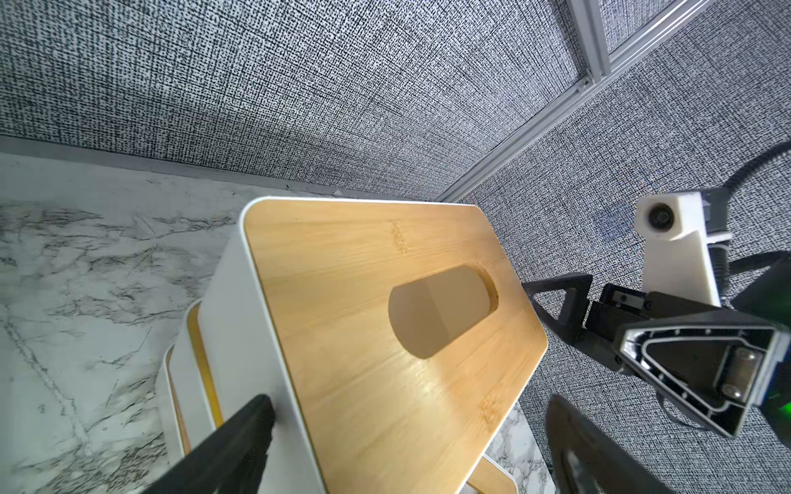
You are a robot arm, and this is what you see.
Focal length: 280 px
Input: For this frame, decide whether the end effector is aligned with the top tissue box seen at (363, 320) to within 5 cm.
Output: Yes.
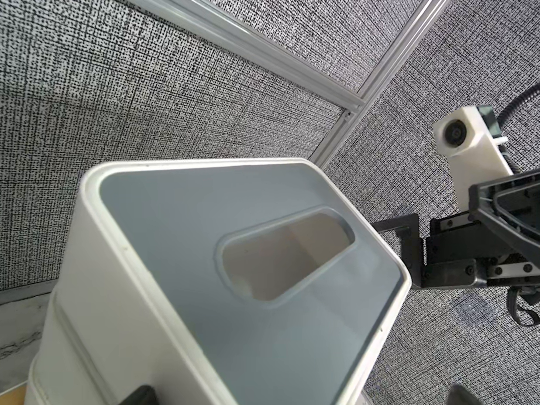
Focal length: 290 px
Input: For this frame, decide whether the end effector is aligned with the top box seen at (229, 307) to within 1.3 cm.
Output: No.
